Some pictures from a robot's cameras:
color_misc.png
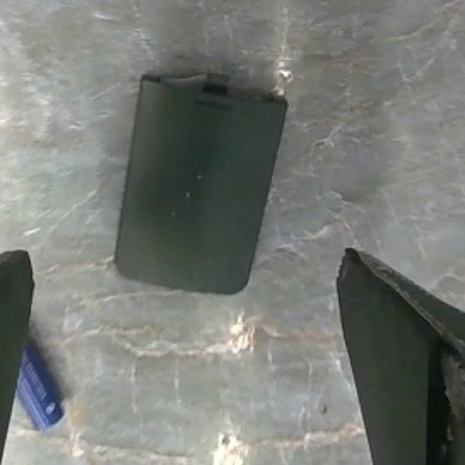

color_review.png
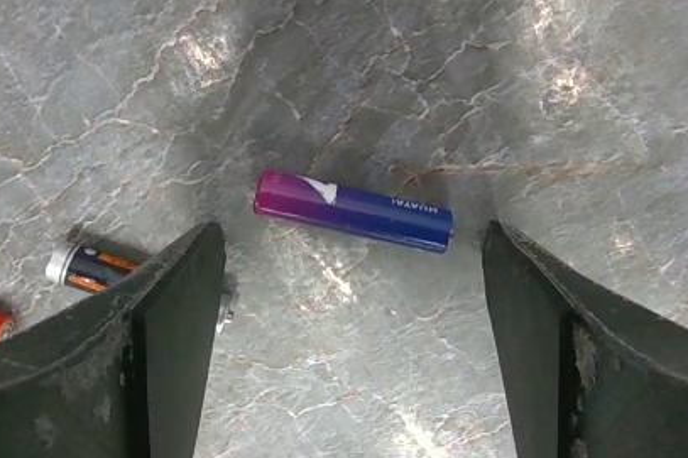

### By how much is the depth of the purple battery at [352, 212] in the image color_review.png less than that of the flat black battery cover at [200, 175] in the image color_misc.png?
3.1 cm

